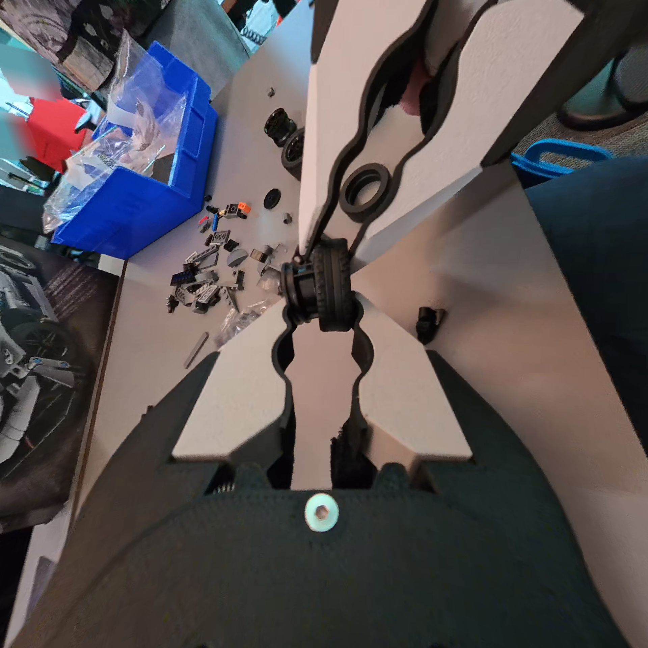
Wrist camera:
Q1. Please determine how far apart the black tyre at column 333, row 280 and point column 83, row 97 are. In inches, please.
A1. I get 140.0 in.

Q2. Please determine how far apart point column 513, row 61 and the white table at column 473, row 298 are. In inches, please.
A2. I get 4.0 in.

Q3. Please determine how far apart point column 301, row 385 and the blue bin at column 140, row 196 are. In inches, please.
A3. I get 13.3 in.

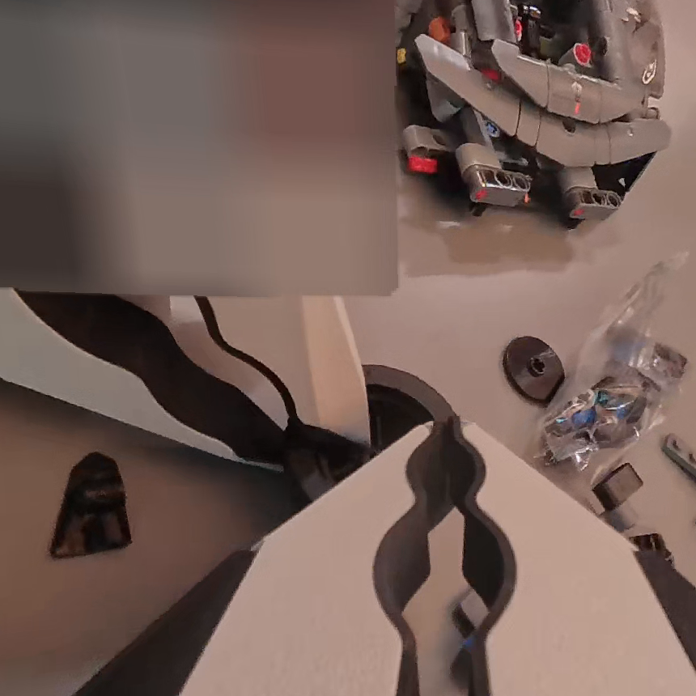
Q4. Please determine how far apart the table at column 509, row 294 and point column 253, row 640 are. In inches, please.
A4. I get 6.9 in.

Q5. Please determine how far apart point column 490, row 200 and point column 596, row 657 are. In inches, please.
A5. I get 7.0 in.

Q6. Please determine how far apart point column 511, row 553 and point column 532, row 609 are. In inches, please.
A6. I get 0.5 in.

